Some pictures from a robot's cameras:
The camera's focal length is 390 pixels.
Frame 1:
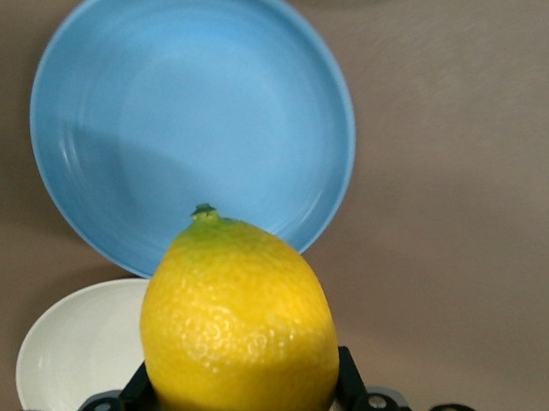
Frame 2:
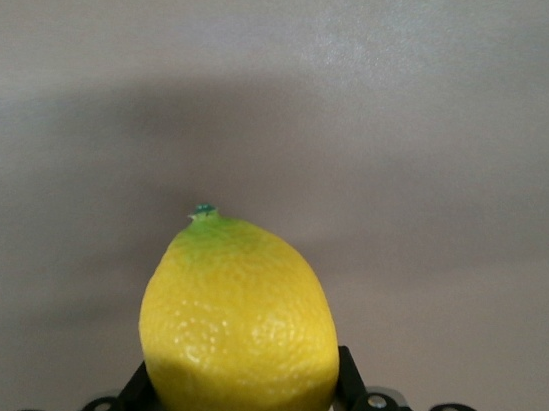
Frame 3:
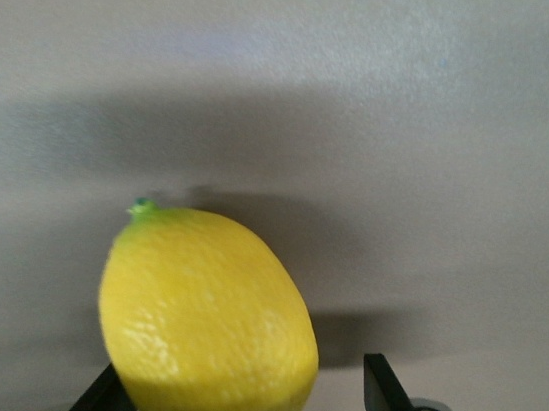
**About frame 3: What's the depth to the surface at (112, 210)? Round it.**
About 15 centimetres.

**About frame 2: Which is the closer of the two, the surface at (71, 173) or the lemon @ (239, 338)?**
The lemon @ (239, 338).

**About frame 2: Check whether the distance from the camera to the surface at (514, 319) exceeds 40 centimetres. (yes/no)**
No.

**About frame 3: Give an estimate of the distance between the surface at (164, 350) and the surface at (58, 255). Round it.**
About 7 centimetres.

